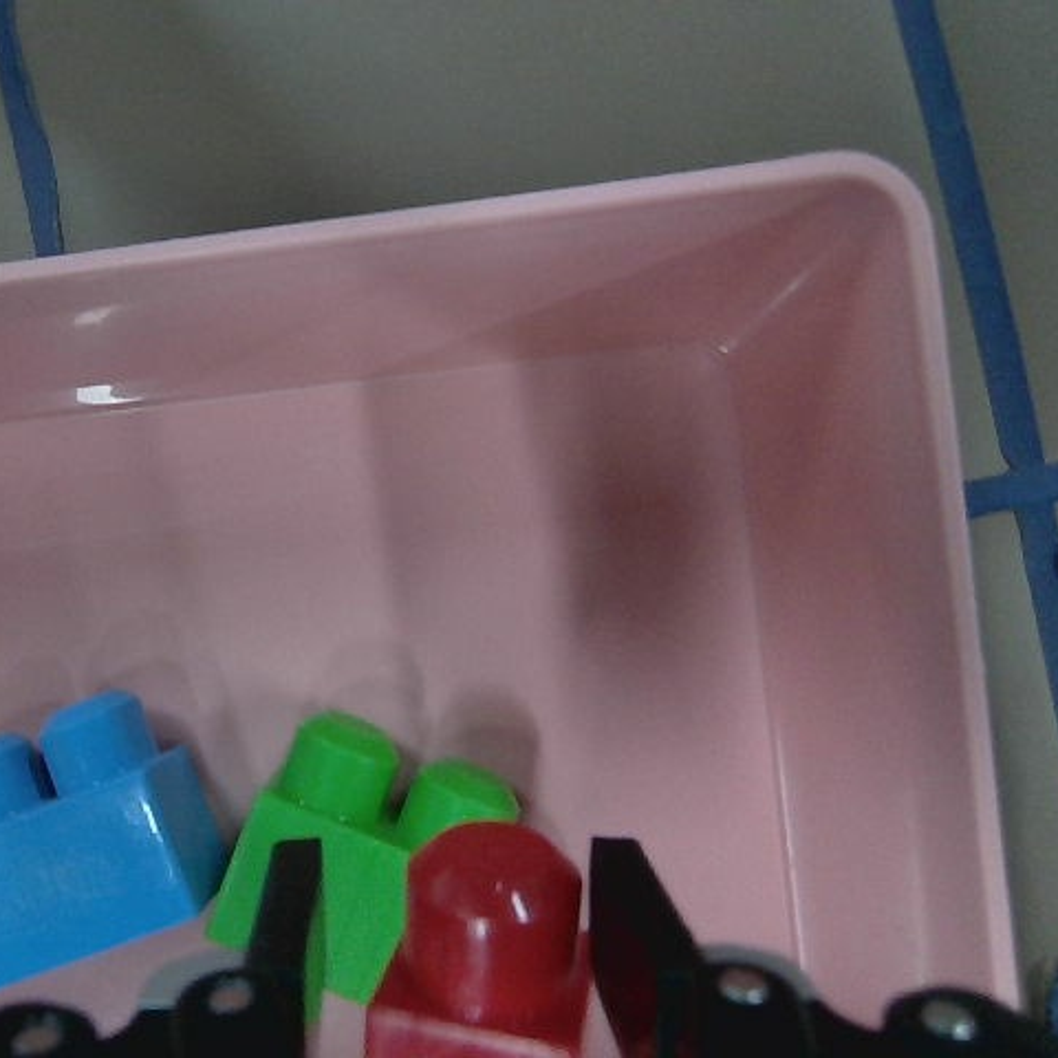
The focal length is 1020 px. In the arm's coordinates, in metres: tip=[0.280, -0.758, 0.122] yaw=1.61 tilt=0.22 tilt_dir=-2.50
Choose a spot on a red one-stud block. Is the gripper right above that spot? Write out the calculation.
Red one-stud block: pixel (490, 935)
Going straight down, the gripper lands at: (457, 905)
Error right in the image ≈ 0.006 m
Error up in the image ≈ -0.001 m
Image right, in the arm's axes = (cos(yaw), sin(yaw)) = (cos(1.61), sin(1.61)) = (-0.039, 0.999)
Image up, in the arm's axes = (-sin(yaw), cos(yaw)) = (-0.999, -0.039)
Move = error right × image right + error up × image up = 0.006 × (-0.039, 0.999) + (-0.001) × (-0.999, -0.039) = (0.001, 0.006) m
Target = tip + move = (0.280, -0.758) + (0.001, 0.006) = (0.281, -0.752) m
Distance to move = √(0.001² + 0.006²) = 0.006 m
Lined up (within 0.02 m)? 0.006 < 0.02, so yes
